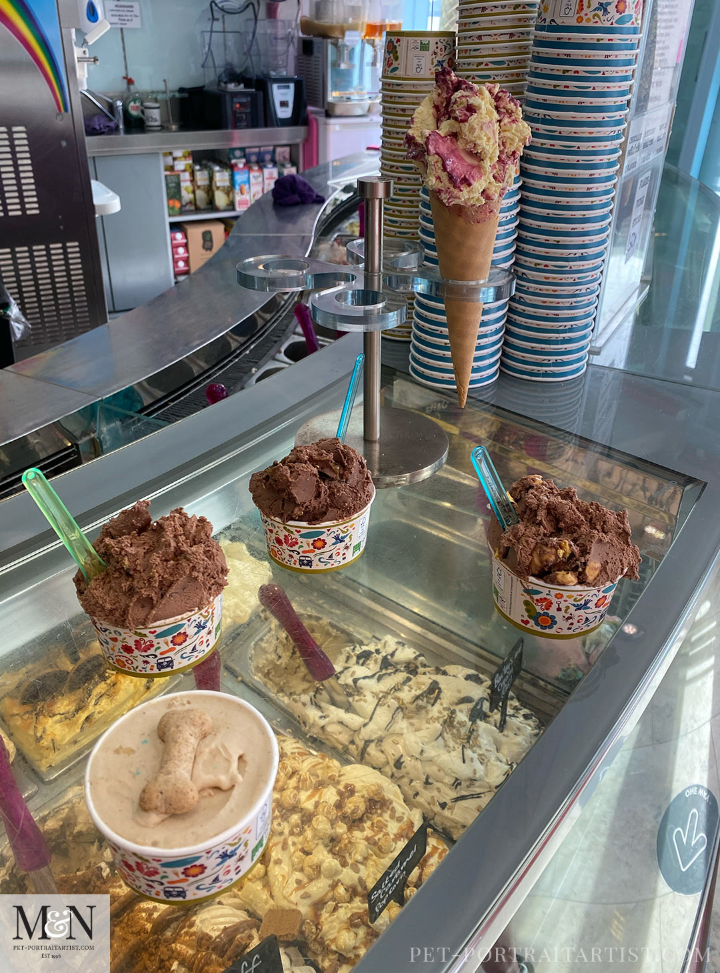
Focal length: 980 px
- Could you tell me the width of the metal cone holder stand at 374,313? Answer in cm.
- 19.6 cm.
- narrower than 4 cm, the floral patterned ice cream tub at 215,812? True or false?
- False.
- Kindly provide the distance between the metal cone holder stand at 374,313 and the floral patterned ice cream tub at 215,812. Answer in cm.
- 34.0 cm.
